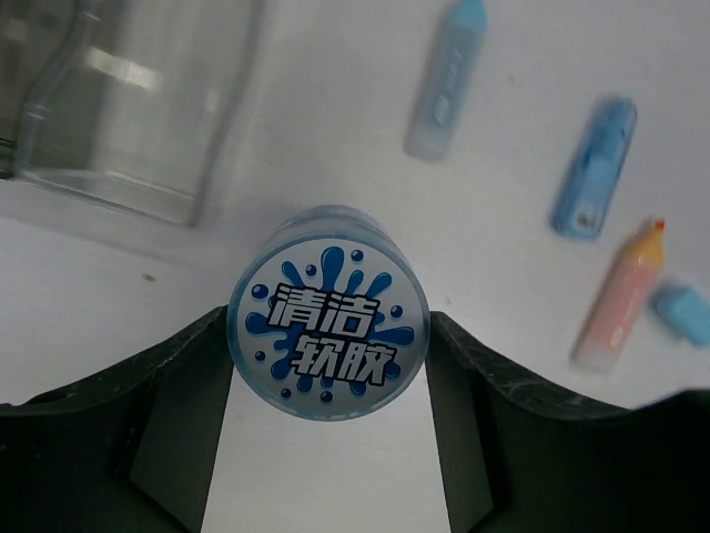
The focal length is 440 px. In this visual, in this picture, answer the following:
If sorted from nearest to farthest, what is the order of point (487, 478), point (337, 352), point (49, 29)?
point (487, 478)
point (337, 352)
point (49, 29)

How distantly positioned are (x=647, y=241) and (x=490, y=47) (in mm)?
149

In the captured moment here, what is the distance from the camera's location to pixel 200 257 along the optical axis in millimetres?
261

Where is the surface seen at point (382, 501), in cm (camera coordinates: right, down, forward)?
(2.4, 15.8, 29.6)

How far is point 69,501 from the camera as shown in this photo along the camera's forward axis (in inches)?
2.53

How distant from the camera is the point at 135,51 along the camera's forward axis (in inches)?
9.42

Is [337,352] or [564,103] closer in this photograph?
[337,352]

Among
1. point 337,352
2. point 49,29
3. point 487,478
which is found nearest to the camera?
point 487,478

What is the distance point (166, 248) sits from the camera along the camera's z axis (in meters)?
0.260

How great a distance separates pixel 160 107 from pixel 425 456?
0.273m

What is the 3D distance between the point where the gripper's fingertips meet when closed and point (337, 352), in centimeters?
1.5

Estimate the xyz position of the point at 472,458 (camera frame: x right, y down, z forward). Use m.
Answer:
(0.026, 0.039, 0.090)

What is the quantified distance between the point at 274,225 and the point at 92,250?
0.110 meters

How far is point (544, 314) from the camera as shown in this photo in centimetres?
27.7

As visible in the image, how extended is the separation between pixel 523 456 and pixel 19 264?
0.297m

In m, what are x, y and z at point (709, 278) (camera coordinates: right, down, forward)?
(0.233, 0.005, 0.277)

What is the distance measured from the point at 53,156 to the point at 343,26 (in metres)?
0.181

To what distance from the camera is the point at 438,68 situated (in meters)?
0.238

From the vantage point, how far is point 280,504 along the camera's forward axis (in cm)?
29.3

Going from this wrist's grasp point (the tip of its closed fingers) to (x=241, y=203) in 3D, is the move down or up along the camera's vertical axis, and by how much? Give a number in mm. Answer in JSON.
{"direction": "up", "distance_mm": 56}

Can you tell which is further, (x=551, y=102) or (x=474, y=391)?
(x=551, y=102)

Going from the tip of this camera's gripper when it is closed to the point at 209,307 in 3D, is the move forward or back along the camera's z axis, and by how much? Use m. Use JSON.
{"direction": "forward", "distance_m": 0.118}

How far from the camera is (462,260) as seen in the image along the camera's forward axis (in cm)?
26.8

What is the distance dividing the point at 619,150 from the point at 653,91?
43mm

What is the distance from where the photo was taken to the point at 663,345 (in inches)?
11.19

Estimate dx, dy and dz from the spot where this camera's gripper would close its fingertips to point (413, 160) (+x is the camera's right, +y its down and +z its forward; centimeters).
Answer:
(4.5, -8.2, 10.7)

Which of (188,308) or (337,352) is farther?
(188,308)
